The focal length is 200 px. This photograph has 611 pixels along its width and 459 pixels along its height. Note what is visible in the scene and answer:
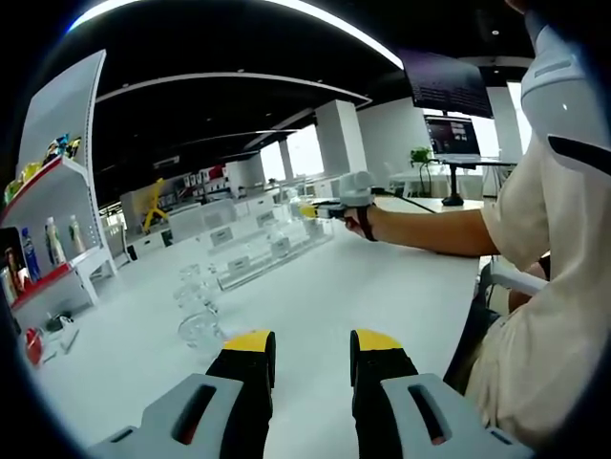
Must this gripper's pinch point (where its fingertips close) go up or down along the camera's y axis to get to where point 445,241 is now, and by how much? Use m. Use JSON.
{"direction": "up", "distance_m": 0.035}

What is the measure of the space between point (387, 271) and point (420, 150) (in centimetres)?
292.0

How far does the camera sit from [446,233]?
12.25 inches

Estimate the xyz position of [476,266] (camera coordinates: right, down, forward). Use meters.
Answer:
(0.293, 0.059, 0.264)

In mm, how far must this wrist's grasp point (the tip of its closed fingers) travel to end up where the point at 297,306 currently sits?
184

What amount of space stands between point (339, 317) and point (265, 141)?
241.98 inches

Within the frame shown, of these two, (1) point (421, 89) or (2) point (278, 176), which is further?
(2) point (278, 176)

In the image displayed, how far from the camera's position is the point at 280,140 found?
5320 millimetres

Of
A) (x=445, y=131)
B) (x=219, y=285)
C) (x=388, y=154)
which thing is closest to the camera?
(x=219, y=285)

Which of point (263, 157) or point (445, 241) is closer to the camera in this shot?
point (445, 241)

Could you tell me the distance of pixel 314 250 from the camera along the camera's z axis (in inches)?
19.89

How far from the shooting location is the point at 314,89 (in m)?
3.445

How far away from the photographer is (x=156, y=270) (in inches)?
22.67

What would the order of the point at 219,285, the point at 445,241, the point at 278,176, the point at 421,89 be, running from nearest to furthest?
the point at 445,241
the point at 219,285
the point at 421,89
the point at 278,176

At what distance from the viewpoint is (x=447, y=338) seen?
0.166 meters

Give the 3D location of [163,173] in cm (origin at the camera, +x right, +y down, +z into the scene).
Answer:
(-414.2, -166.0, 434.0)

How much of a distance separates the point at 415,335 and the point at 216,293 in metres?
0.368

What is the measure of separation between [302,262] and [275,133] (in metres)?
5.807

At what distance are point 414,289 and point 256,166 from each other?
19.060 feet

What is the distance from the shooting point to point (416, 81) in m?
0.638

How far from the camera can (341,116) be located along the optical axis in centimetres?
408.9

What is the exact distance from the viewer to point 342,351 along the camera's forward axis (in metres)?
0.196

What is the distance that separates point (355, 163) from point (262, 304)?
4.638m

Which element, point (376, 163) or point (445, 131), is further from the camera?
point (376, 163)

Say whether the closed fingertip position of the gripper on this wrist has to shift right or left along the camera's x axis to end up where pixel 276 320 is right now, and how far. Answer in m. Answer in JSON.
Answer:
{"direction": "left", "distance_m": 0.049}

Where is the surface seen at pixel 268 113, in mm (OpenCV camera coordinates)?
(-1042, -2898, 4195)

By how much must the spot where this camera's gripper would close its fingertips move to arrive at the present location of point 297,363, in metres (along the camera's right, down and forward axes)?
(-0.013, 0.094, 0.065)
